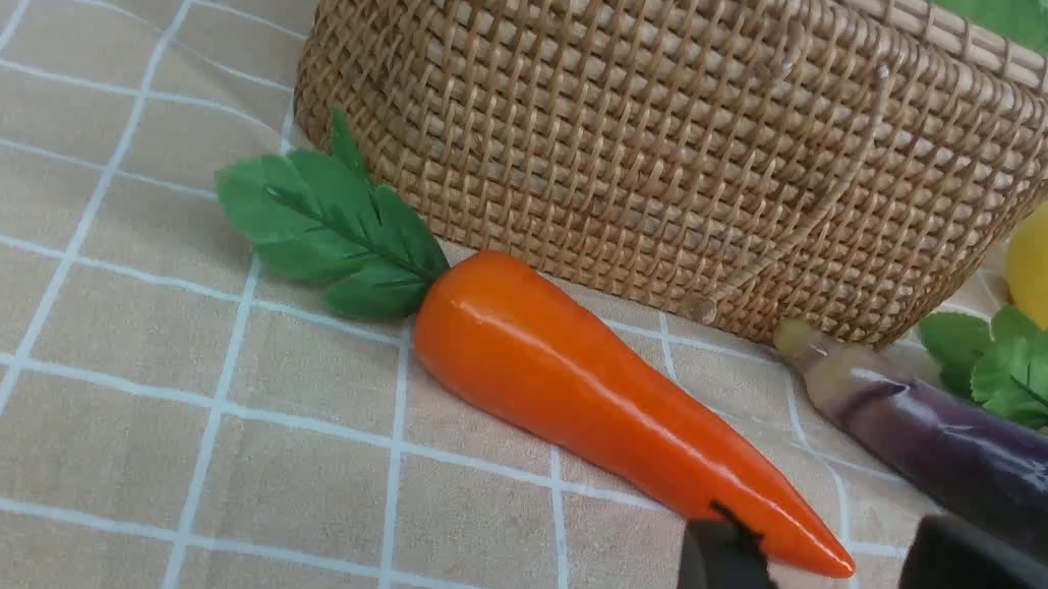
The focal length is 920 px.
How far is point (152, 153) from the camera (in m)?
0.303
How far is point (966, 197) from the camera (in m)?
0.287
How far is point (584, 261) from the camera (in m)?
0.314
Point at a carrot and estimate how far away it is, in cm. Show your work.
Pixel: (517, 348)
Opposite edges: (499, 417), (585, 310)
Size in pixels = √((585 - 499)² + (417 - 310)²) = 137 px
True size ≈ 4.0 cm
Distance = focal length · true size / size in pixels = 920 · 4.0 / 137 = 26.9 cm
